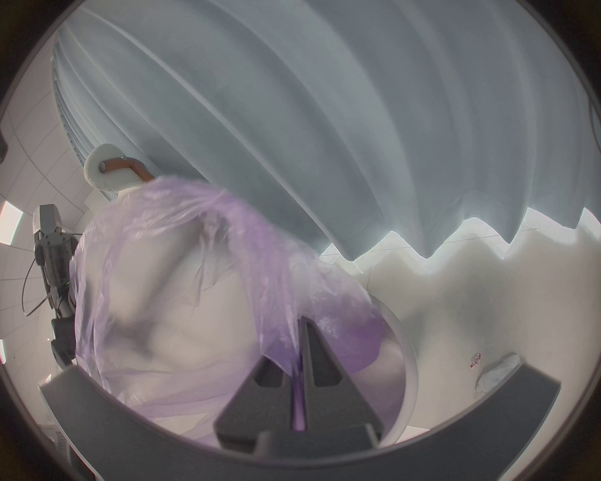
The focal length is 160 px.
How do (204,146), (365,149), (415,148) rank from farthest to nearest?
(204,146), (365,149), (415,148)

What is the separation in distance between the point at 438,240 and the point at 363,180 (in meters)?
0.232

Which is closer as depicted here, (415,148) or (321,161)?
(415,148)

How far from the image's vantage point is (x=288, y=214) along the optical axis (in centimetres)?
48.2

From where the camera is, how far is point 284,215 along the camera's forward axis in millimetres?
486

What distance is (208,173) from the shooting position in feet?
1.259

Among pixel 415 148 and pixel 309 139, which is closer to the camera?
pixel 415 148

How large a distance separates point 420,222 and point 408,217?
2.8 cm

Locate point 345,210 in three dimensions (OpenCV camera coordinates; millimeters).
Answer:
(116, -76, 393)

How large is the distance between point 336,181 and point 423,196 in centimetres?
18.3

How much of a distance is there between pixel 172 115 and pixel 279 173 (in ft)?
1.117

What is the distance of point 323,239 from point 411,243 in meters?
0.281

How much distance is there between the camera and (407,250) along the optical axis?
0.413 meters

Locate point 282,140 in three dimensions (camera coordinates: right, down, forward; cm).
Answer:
(-3.3, -19.7, 28.7)

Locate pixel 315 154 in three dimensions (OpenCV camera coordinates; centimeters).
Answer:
(3.2, -17.8, 30.9)

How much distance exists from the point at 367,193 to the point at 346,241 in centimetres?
14.3

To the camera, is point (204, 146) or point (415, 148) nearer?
point (415, 148)

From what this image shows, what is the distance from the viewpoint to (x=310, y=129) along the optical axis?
27.9cm

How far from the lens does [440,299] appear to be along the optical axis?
0.919ft

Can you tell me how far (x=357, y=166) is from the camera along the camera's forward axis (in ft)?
1.091

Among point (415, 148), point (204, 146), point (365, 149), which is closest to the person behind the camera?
point (415, 148)

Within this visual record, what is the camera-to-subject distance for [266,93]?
0.230 meters

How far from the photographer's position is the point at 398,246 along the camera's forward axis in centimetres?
44.2
